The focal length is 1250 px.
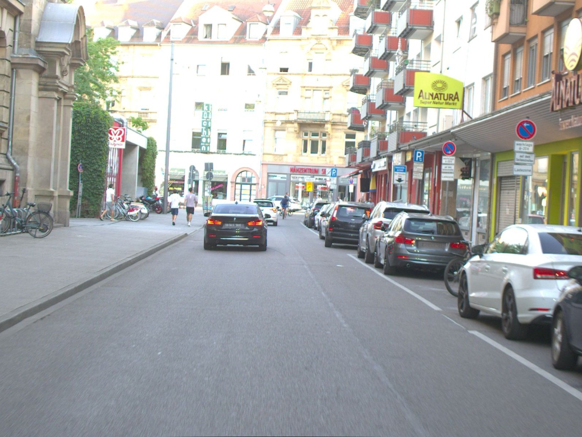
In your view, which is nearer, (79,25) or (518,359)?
(518,359)

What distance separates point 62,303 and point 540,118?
696 inches

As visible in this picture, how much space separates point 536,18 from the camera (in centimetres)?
3744

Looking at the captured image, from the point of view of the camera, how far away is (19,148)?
3758cm

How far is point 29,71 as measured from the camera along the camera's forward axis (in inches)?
1485

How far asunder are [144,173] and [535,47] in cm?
4415

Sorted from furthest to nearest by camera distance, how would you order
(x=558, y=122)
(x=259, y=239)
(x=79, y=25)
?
1. (x=79, y=25)
2. (x=259, y=239)
3. (x=558, y=122)

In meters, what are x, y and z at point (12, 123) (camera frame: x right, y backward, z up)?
(-8.02, -35.73, 2.72)

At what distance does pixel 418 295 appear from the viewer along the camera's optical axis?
2096 cm

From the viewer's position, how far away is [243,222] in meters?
34.6

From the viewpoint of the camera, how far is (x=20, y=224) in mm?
32810

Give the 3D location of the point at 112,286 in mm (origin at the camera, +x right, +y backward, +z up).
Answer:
(-2784, -19391, -1053)

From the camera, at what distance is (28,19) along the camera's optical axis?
3769 centimetres

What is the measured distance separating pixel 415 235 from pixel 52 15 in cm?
1707

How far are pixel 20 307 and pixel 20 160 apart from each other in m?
22.8

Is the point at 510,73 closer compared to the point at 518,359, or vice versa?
the point at 518,359

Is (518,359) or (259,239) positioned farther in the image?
(259,239)

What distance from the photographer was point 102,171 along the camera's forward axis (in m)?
60.1

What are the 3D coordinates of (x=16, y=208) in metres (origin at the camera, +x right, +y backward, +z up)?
(-7.23, -32.74, 0.27)

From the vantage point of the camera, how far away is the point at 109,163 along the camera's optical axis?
60.1 meters

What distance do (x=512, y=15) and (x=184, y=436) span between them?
32244 millimetres

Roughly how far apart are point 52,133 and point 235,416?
1234 inches

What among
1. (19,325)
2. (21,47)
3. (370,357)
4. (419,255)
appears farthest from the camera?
(21,47)
